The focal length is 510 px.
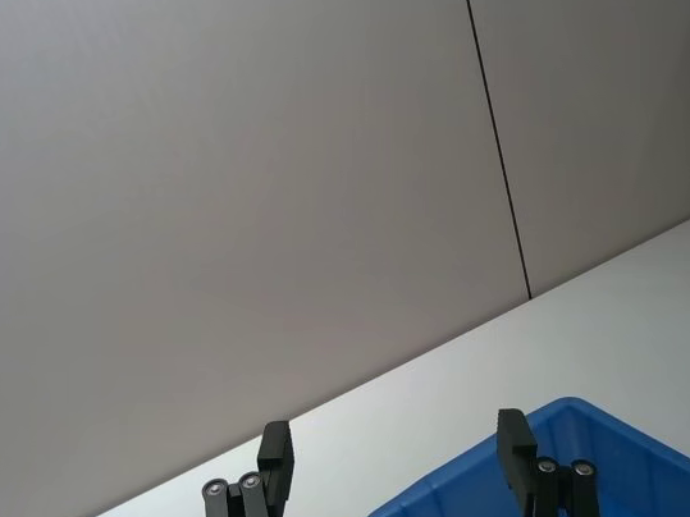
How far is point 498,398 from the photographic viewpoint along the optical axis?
0.49 m

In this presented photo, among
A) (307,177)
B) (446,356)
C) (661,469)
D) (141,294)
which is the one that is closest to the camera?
(661,469)

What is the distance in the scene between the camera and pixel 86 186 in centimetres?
47.3

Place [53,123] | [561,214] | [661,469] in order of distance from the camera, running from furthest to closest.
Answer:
[561,214]
[53,123]
[661,469]

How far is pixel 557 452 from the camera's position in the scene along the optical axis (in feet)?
1.15

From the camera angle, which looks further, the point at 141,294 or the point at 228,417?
the point at 228,417

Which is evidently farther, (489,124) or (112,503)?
(489,124)

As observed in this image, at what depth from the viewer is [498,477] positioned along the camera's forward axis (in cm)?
33.2

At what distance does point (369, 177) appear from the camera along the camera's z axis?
56.6 cm

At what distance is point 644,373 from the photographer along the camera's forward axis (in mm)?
455

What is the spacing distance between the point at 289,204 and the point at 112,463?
32.2cm

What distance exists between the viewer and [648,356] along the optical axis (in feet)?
1.57

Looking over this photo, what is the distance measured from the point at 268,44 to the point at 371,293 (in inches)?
11.41

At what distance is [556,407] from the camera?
1.138 ft

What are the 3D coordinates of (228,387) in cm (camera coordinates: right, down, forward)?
(-12.5, 13.9, 54.9)

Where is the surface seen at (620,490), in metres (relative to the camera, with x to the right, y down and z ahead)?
(0.185, 0.156, 0.326)

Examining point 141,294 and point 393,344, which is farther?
point 393,344

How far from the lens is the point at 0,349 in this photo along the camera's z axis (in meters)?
0.47

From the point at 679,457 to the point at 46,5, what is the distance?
22.76 inches

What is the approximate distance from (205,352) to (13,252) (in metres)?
0.20

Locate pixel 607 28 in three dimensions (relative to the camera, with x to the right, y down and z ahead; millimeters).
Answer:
(339, -297, 635)

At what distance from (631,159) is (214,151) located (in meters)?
0.56

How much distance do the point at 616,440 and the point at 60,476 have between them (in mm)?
502
